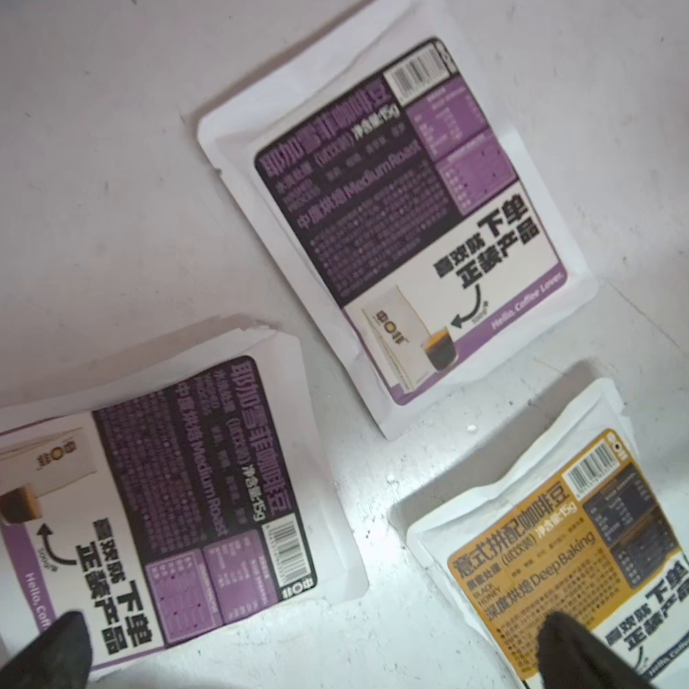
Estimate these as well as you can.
Prompt: Looking at the picture, what's the actual width of the bag at (370, 156), in cm? Answer in JSON.
Response: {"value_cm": 9.4}

Prompt: From where this photo was taken, how far away is the bag at (370, 156), in cm? Answer in JSON.
Response: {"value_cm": 15.6}

